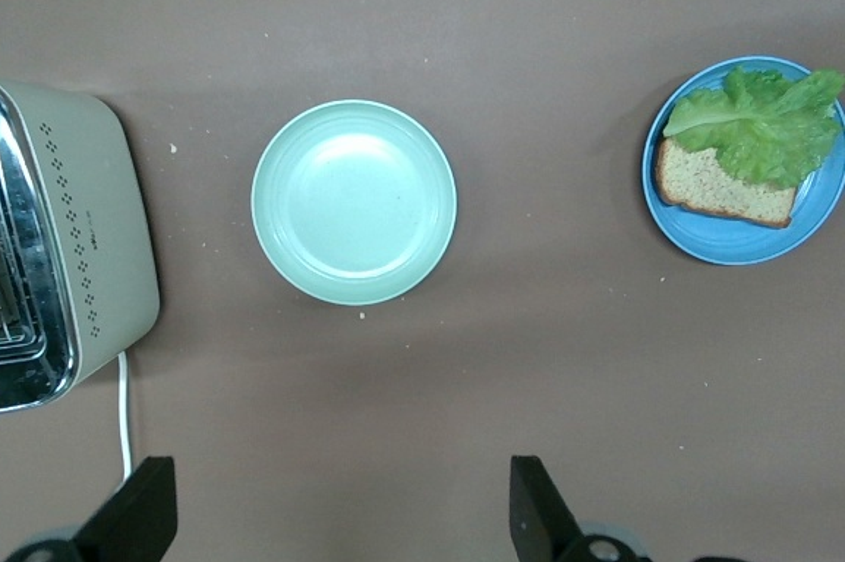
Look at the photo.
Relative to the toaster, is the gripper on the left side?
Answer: Nope
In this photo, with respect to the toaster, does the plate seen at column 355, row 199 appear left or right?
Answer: Right
